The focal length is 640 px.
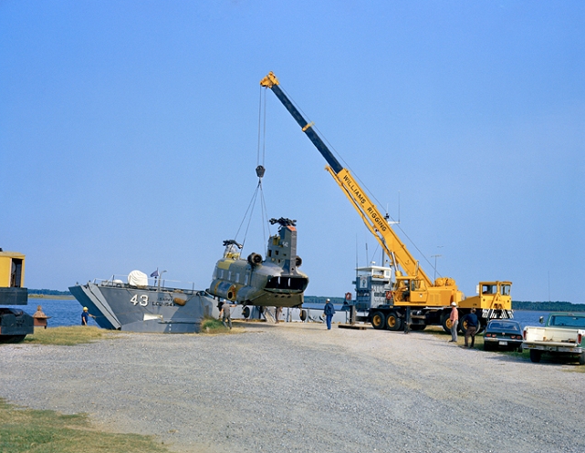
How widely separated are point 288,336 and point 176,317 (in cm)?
761

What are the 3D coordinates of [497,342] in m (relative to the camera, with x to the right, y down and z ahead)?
(7.52, 4.25, 23.46)

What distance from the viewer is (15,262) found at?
20.2 meters

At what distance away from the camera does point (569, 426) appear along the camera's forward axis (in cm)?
1045

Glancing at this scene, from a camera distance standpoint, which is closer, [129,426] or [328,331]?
[129,426]

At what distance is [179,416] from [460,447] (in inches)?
172

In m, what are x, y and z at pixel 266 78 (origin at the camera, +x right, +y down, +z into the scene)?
(-1.53, -8.86, 38.39)

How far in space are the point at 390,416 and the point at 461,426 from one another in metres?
1.19

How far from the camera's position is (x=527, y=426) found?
10320 mm

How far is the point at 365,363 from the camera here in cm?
1813

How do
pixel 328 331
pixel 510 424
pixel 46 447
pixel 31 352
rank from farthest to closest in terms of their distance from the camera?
pixel 328 331
pixel 31 352
pixel 510 424
pixel 46 447

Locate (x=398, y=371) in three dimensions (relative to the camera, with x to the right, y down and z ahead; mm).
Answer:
(2725, 3734, 16523)

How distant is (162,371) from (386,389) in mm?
5303

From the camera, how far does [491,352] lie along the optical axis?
2336 cm

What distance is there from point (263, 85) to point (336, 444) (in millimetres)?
31844

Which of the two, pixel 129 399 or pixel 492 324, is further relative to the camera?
pixel 492 324

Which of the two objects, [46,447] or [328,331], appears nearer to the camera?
[46,447]

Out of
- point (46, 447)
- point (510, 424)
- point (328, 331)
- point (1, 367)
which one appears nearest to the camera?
point (46, 447)

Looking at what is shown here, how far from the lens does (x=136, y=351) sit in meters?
19.4

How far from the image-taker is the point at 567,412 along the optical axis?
11.6m

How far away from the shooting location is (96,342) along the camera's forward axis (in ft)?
72.3

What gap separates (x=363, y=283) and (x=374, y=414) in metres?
35.2

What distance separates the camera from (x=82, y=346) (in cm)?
2048
